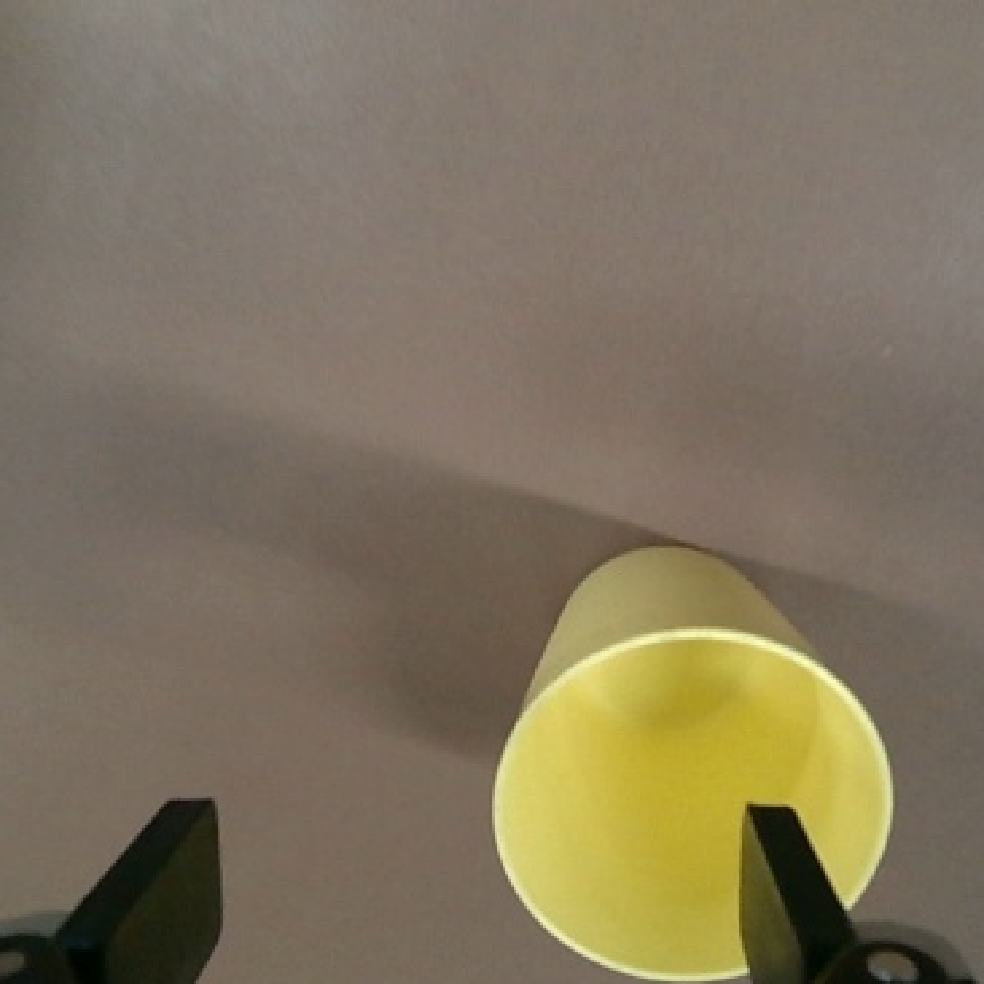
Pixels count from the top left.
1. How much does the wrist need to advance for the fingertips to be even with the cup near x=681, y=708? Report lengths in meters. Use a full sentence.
Moving straight along its axis, the tool tip reaches the level of the cup near x=681, y=708 after 0.108 meters.
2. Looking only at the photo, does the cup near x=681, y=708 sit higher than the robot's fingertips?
Yes.
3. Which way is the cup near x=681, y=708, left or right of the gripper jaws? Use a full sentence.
With respect to the fingers, the cup near x=681, y=708 is located on the right.
